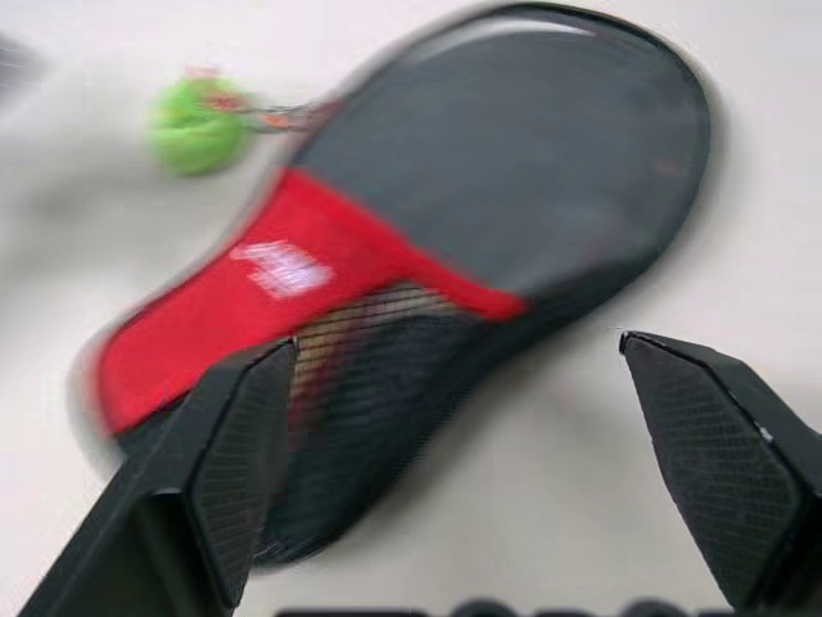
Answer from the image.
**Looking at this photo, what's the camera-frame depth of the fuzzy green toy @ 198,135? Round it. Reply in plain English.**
I'd estimate 26 centimetres.

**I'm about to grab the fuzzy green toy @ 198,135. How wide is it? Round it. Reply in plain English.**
My estimate is 5 centimetres.

